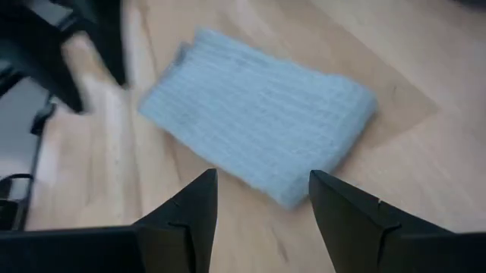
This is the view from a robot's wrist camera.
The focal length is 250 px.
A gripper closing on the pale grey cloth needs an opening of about 10.5 cm.
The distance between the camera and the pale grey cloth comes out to 19.1 cm.
